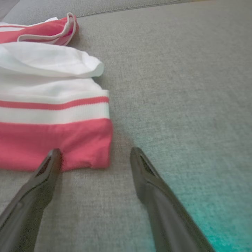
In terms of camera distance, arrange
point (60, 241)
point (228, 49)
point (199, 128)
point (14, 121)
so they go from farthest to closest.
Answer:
1. point (228, 49)
2. point (199, 128)
3. point (14, 121)
4. point (60, 241)

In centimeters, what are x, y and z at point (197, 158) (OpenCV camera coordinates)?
(3.7, 1.8, 9.9)

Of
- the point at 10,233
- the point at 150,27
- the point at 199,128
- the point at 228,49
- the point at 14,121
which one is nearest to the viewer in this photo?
the point at 10,233

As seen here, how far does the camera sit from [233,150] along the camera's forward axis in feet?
0.339

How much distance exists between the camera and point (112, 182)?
89 millimetres

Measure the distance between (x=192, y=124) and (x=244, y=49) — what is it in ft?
0.355

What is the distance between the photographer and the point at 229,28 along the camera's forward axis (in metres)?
0.207

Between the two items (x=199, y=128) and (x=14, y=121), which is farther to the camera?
(x=199, y=128)

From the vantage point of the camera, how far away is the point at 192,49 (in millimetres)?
173

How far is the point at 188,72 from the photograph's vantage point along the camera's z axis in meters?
0.148

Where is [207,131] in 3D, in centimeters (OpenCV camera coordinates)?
(4.7, 0.3, 11.1)

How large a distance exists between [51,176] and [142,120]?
6.5 cm

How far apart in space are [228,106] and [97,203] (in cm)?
10.2

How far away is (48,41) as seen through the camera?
16.1cm

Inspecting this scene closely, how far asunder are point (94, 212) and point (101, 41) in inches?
6.90

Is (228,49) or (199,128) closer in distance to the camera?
(199,128)

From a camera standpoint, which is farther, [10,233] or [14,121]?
[14,121]

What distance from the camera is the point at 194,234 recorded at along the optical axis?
62mm

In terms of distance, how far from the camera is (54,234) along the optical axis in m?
0.072

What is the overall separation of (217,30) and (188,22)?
3.8cm

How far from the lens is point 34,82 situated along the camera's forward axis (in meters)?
0.108

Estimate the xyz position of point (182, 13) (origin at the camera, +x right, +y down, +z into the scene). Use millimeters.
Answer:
(72, -145, 248)

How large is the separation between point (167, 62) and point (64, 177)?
0.414 ft
